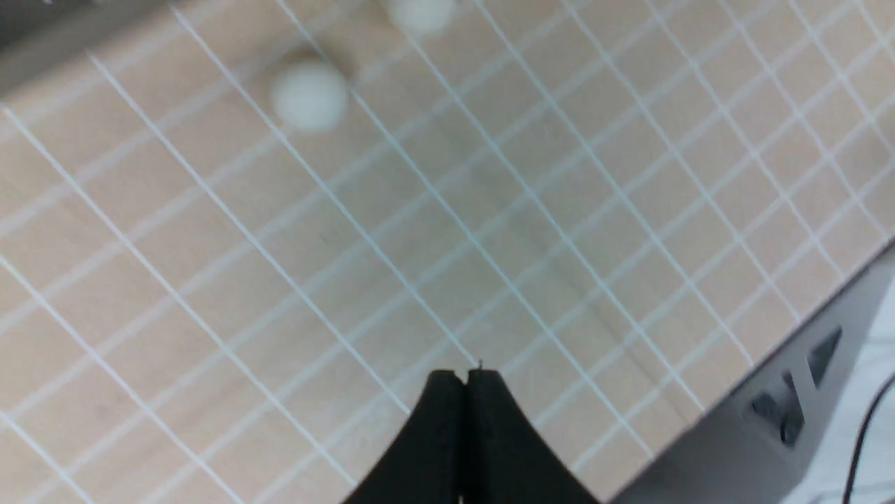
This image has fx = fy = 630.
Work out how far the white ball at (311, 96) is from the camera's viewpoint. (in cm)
Close to 35.7cm.

